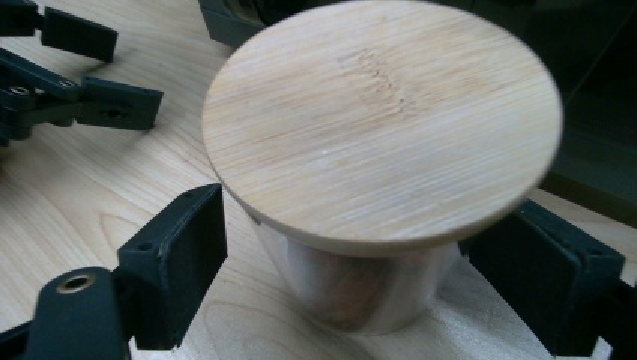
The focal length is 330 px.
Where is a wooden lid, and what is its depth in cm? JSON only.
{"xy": [383, 107], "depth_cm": 6.1}
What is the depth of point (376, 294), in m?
0.074
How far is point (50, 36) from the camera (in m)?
0.206
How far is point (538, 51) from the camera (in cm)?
7.4
